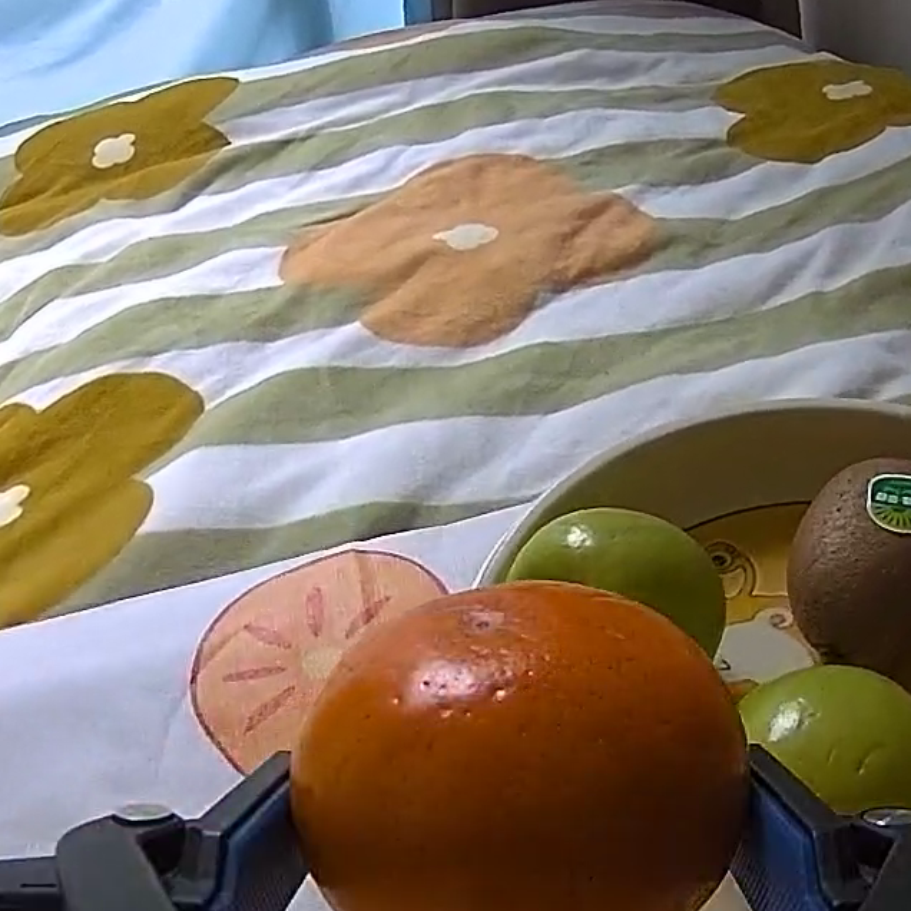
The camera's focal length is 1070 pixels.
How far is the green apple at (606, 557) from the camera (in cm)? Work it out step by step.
Physical size ≈ 4.9 cm
Endpoints: (537, 531), (724, 602)
Apparent size = √((724 − 537)² + (602 − 531)²) = 200 px
Distance = focal length × physical size ÷ apparent size = 1070 × 4.9 ÷ 200 = 26.2 cm
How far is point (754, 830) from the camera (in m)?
0.124
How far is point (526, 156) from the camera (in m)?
0.915
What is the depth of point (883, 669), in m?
0.264
